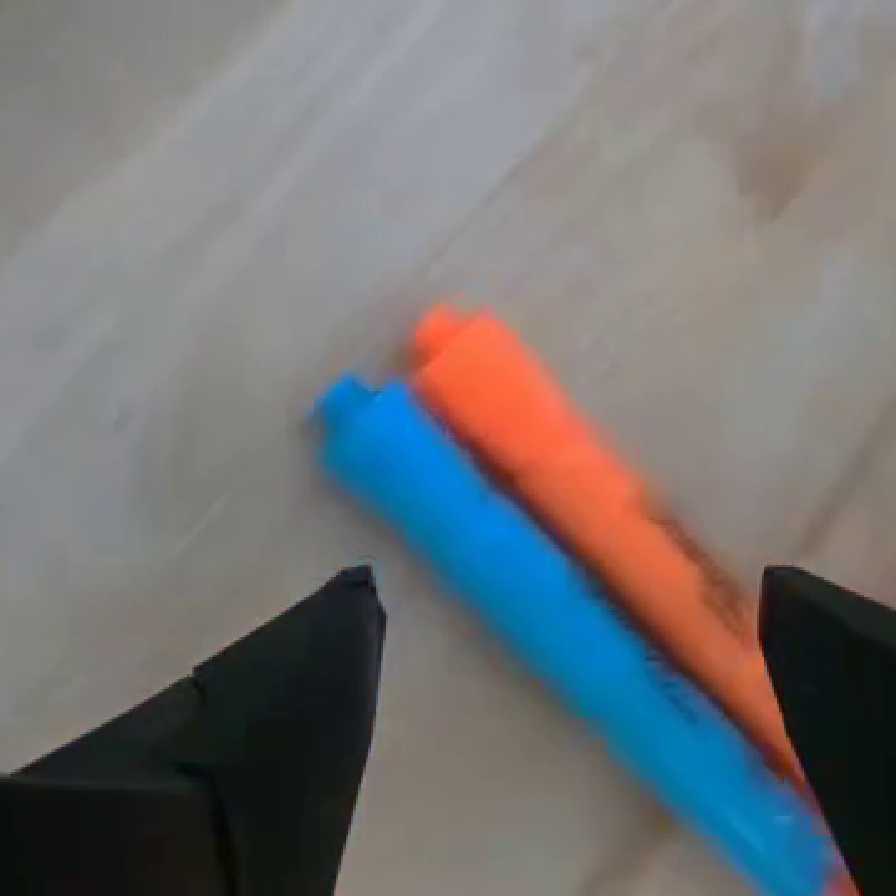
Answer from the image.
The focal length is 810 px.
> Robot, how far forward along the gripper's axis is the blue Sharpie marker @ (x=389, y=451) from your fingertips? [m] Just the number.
0.021
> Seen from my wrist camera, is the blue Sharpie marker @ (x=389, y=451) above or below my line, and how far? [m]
up 0.014
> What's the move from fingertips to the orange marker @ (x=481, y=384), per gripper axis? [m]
left 0.012 / up 0.022 / forward 0.030
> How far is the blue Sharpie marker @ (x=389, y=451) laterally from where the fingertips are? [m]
left 0.026
